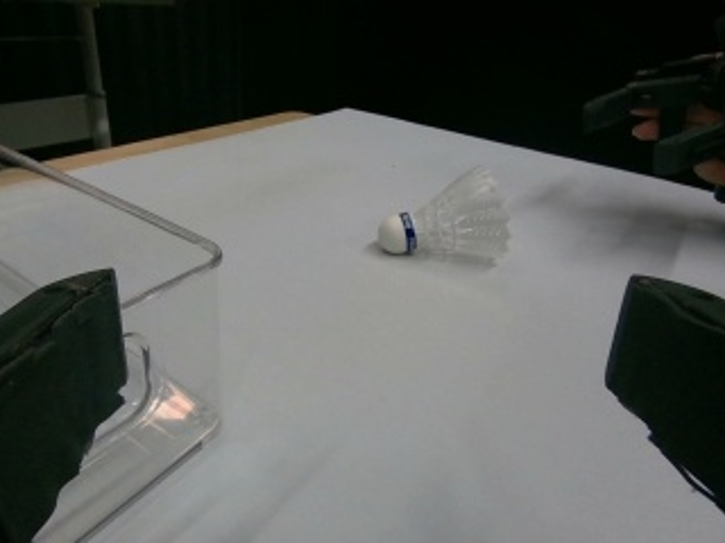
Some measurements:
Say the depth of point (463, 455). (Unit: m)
Roughly 0.200 m.
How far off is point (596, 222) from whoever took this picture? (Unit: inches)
About 17.4 in from the camera.
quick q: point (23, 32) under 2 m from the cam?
Yes
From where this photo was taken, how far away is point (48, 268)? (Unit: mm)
Around 232 mm.
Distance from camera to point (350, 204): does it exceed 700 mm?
No
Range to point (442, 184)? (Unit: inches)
It's 18.9 in away.
